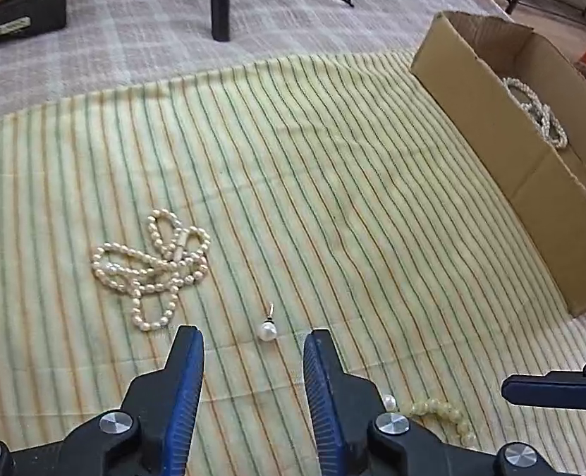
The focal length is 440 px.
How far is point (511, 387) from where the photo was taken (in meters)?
0.188

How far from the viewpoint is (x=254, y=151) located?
0.253 metres

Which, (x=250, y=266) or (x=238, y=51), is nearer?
(x=250, y=266)

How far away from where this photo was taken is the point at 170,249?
20.4 centimetres

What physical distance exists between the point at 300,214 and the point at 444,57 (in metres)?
0.186

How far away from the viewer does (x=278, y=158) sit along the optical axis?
25.5 centimetres

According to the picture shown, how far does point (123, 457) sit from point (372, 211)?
208 millimetres

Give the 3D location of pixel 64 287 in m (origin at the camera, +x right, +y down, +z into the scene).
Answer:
(-0.105, 0.023, 0.180)

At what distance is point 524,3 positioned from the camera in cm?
165.6

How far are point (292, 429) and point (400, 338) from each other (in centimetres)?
7.3

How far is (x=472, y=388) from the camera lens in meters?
0.207

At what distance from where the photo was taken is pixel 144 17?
0.316m

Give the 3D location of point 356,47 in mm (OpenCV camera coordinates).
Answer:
(59, -168, 358)

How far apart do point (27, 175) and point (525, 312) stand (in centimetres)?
30.5

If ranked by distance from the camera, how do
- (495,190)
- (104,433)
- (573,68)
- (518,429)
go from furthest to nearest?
(573,68) → (495,190) → (518,429) → (104,433)

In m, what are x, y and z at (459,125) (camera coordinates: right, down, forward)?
(0.132, -0.087, 0.317)

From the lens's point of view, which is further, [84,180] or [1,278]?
[84,180]

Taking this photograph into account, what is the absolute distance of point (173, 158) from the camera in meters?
0.237

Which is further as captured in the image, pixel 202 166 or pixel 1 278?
pixel 202 166

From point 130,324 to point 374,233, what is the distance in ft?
0.461

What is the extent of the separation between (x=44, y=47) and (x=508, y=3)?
1.917m

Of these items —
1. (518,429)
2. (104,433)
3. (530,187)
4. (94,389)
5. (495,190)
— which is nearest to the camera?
(104,433)

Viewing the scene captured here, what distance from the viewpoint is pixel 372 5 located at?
0.425 metres
